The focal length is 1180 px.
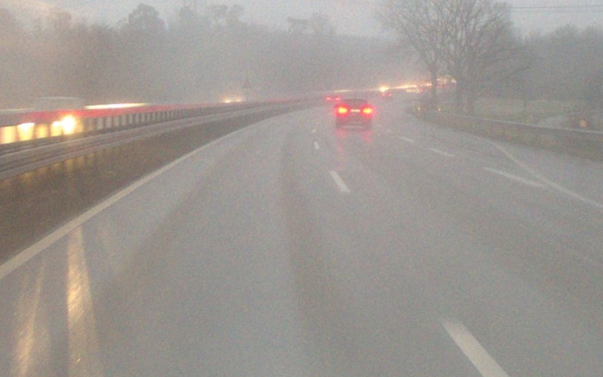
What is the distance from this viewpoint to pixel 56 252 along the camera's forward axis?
1174 centimetres

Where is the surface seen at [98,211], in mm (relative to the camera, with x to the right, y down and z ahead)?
(-2697, 293, 15754)

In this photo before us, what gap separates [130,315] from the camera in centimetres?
837

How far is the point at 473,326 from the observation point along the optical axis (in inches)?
321

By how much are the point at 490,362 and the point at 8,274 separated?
4755mm

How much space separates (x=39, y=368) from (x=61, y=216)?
8143 millimetres

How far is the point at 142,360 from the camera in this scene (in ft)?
22.8

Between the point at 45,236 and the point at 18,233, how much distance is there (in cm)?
32

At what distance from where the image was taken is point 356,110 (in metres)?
61.3

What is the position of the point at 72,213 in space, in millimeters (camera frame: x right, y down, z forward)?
(-3009, 305, 15522)

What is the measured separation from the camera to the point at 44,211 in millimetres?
15099

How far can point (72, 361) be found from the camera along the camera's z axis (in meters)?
6.85

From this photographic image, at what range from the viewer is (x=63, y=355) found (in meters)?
6.94

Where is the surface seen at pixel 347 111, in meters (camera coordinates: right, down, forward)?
(2.40, -3.81, 61.31)

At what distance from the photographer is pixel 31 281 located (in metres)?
10.2
